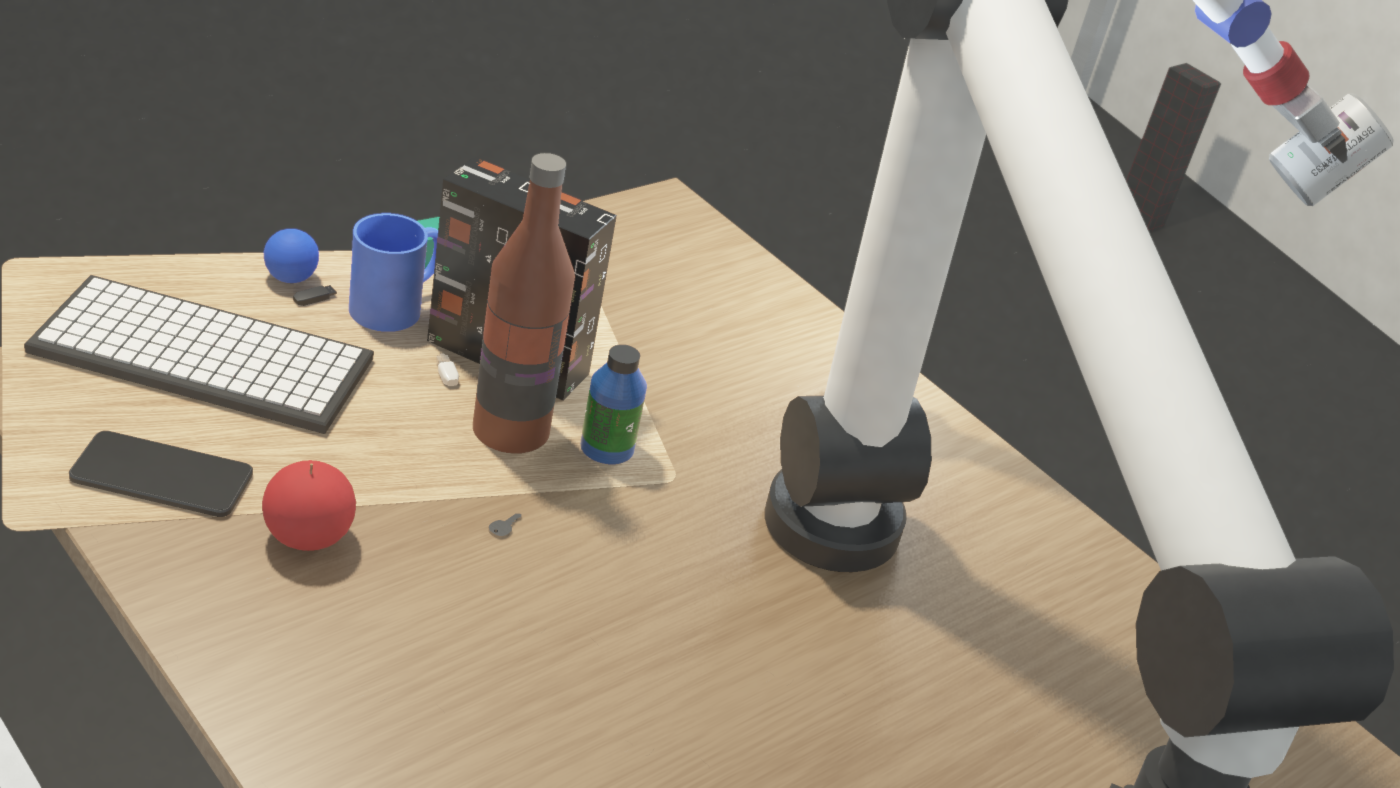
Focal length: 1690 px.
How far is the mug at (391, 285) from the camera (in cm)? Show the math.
True size ≈ 12.2 cm
Opposite edges: (388, 331), (396, 214)
Size in the image = √((396 − 388)² + (331 − 214)²) = 117 px
Distance = focal length × true size / size in the image = 1690 × 12.2 / 117 = 176.2 cm
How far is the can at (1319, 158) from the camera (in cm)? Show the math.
True size ≈ 11.3 cm
Opposite edges: (1287, 183), (1376, 115)
Size in the image = √((1376 − 1287)² + (183 − 115)²) = 112 px
Distance = focal length × true size / size in the image = 1690 × 11.3 / 112 = 170.5 cm
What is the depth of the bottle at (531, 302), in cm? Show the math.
True size ≈ 7.4 cm
Opposite edges: (488, 296), (569, 309)
Size in the image = √((569 − 488)² + (309 − 296)²) = 82 px
Distance = focal length × true size / size in the image = 1690 × 7.4 / 82 = 152.5 cm
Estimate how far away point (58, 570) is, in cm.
260.4
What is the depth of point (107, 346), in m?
1.618
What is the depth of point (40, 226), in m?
3.307
